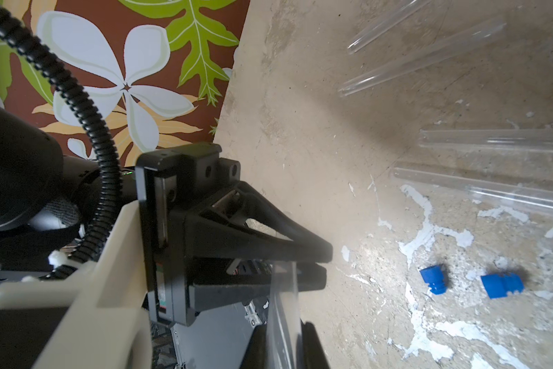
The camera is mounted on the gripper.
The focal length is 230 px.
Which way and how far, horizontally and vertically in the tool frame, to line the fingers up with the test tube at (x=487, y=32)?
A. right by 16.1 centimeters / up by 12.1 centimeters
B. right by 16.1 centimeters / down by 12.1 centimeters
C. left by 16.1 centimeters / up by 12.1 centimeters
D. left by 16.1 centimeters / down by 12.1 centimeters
A.
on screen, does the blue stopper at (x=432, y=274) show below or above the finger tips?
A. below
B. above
B.
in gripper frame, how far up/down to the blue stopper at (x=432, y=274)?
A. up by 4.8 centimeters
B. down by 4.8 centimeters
B.
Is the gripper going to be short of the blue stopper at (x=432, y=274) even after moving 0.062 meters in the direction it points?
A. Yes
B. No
A.
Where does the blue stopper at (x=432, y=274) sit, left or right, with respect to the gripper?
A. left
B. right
B.
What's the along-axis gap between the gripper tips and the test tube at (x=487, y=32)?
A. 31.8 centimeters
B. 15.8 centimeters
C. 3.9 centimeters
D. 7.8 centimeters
B.
